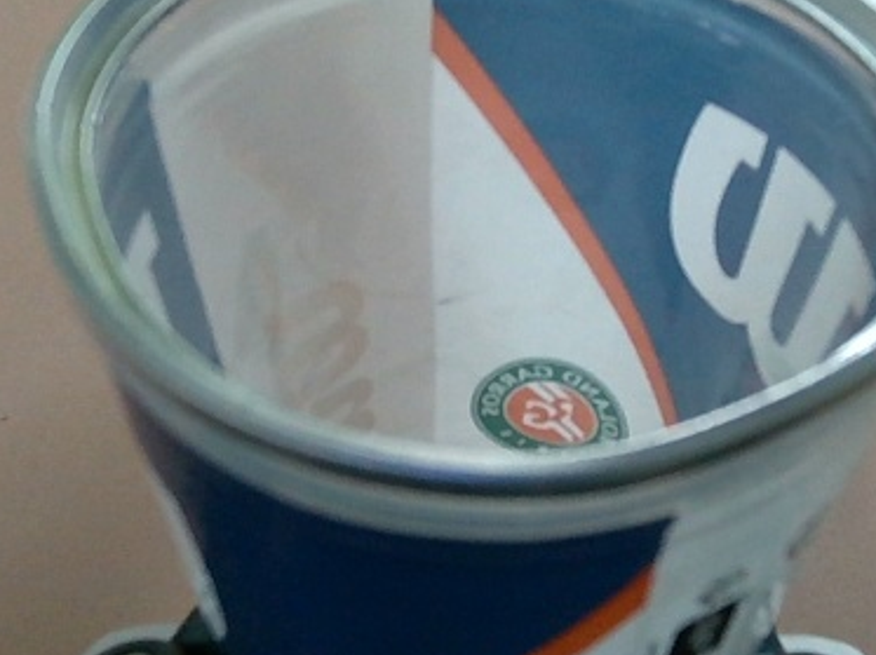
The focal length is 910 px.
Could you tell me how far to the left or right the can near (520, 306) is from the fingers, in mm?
5 right
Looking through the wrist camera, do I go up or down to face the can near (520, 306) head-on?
up
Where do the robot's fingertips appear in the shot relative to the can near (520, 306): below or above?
below
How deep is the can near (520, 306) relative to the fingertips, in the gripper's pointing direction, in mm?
12
